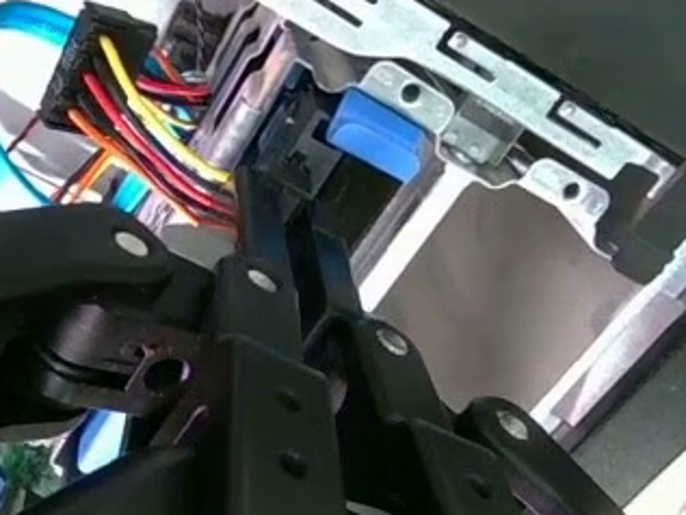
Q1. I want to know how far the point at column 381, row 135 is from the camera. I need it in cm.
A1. 15.1cm

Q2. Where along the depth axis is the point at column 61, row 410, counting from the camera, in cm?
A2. 10.5cm

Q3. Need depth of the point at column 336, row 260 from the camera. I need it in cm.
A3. 14.7cm

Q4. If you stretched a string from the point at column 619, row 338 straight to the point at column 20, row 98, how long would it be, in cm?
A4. 22.2cm

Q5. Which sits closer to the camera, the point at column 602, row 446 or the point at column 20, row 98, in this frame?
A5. the point at column 602, row 446

